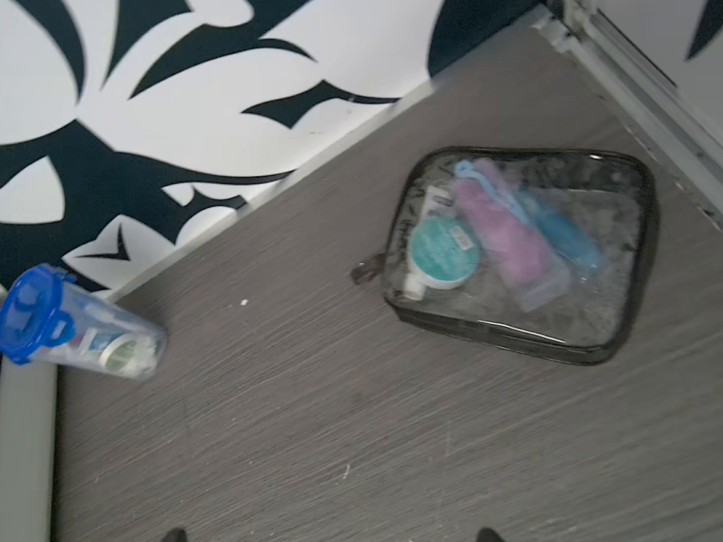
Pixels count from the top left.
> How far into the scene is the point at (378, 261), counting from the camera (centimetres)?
41.9 cm
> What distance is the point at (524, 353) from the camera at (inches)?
13.1 in
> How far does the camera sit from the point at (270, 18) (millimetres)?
389 mm
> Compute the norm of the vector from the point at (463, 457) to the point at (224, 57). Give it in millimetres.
394 mm
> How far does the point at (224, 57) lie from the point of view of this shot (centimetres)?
40.0 cm
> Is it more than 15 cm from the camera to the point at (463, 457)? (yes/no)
Yes
